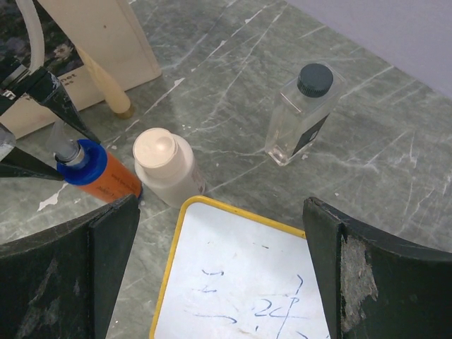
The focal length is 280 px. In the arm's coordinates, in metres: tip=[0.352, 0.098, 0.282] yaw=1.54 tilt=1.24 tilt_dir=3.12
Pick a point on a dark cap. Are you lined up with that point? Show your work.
Dark cap: pixel (314, 81)
Where the gripper would land if lowered vertically: (233, 233)
Error right in the image: about 0.085 m
Error up in the image: about 0.148 m
Image right, in the arm's axes = (cos(yaw), sin(yaw)) = (cos(1.54), sin(1.54)) = (0.031, 1.000)
Image up, in the arm's axes = (-sin(yaw), cos(yaw)) = (-1.000, 0.031)
Move = error right * image right + error up * image up = 0.085 * (0.031, 1.000) + 0.148 * (-1.000, 0.031) = (-0.145, 0.090) m
New position = tip + move = (0.352, 0.098) + (-0.145, 0.090) = (0.207, 0.188) m
Length of the move = sqrt((-0.145)^2 + 0.090^2) = 0.171 m
Lined up (within 0.02 m)? 0.171 >= 0.02, so no
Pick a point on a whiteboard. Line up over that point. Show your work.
Whiteboard: pixel (242, 282)
Where the gripper would land if lowered vertically: (233, 233)
Error right in the image: about 0.009 m
Error up in the image: about -0.048 m
Image right, in the arm's axes = (cos(yaw), sin(yaw)) = (cos(1.54), sin(1.54)) = (0.031, 1.000)
Image up, in the arm's axes = (-sin(yaw), cos(yaw)) = (-1.000, 0.031)
Move = error right * image right + error up * image up = 0.009 * (0.031, 1.000) + (-0.048) * (-1.000, 0.031) = (0.048, 0.008) m
New position = tip + move = (0.352, 0.098) + (0.048, 0.008) = (0.400, 0.106) m
Length of the move = sqrt(0.048^2 + 0.008^2) = 0.049 m
Already lined up (within 0.02 m)? 0.049 >= 0.02, so no
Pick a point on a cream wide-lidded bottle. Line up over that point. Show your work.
Cream wide-lidded bottle: pixel (167, 169)
Where the gripper would land if lowered vertically: (233, 233)
Error right in the image: about -0.070 m
Error up in the image: about 0.065 m
Image right, in the arm's axes = (cos(yaw), sin(yaw)) = (cos(1.54), sin(1.54)) = (0.031, 1.000)
Image up, in the arm's axes = (-sin(yaw), cos(yaw)) = (-1.000, 0.031)
Move = error right * image right + error up * image up = -0.070 * (0.031, 1.000) + 0.065 * (-1.000, 0.031) = (-0.067, -0.068) m
New position = tip + move = (0.352, 0.098) + (-0.067, -0.068) = (0.285, 0.030) m
Length of the move = sqrt((-0.067)^2 + (-0.068)^2) = 0.095 m
Already lined up (within 0.02 m)? 0.095 >= 0.02, so no
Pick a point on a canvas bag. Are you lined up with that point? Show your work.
Canvas bag: pixel (104, 27)
Where the gripper would land if lowered vertically: (233, 233)
Error right in the image: about -0.190 m
Error up in the image: about 0.294 m
Image right, in the arm's axes = (cos(yaw), sin(yaw)) = (cos(1.54), sin(1.54)) = (0.031, 1.000)
Image up, in the arm's axes = (-sin(yaw), cos(yaw)) = (-1.000, 0.031)
Move = error right * image right + error up * image up = -0.190 * (0.031, 1.000) + 0.294 * (-1.000, 0.031) = (-0.300, -0.181) m
New position = tip + move = (0.352, 0.098) + (-0.300, -0.181) = (0.052, -0.083) m
Length of the move = sqrt((-0.300)^2 + (-0.181)^2) = 0.350 m
Lined up (within 0.02 m)? 0.350 >= 0.02, so no
